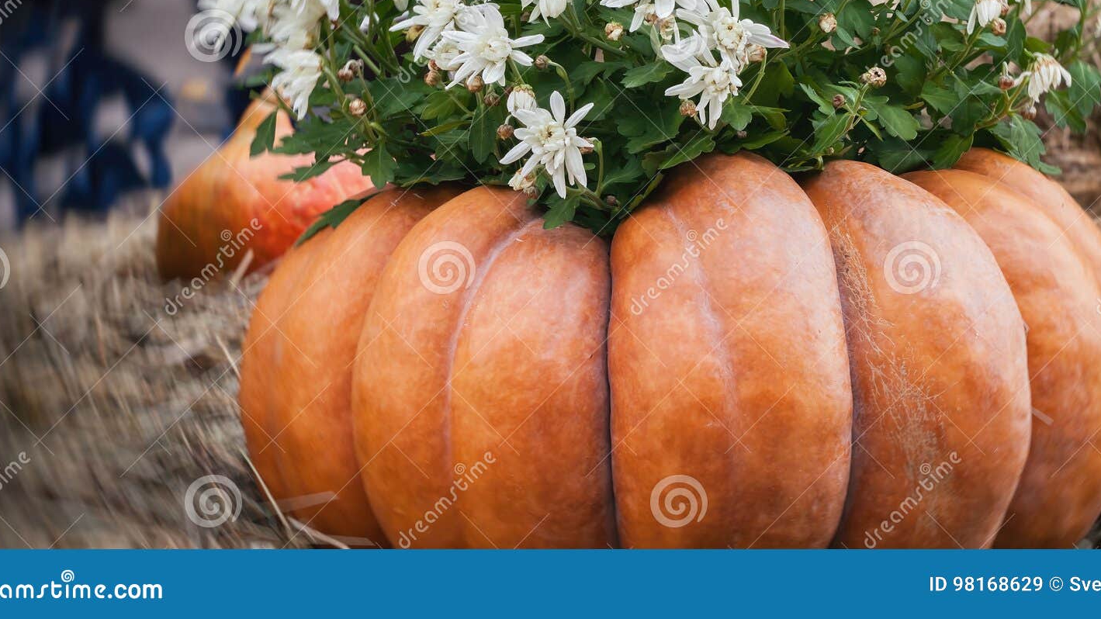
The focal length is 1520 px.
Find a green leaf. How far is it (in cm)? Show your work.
Location: (333, 217)
Endpoints: (296, 240), (374, 192)
Apparent size = sqrt((374 - 296)^2 + (240 - 192)^2) = 92 px
Actual size ≈ 4.2 cm
Depth = focal length * actual size / apparent size = 1520 * 4.2 / 92 = 69.4 cm
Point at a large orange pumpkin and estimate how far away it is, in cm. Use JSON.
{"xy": [700, 368], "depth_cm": 55.7}
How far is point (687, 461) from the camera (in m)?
0.56
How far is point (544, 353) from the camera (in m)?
0.57
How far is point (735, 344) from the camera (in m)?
0.56
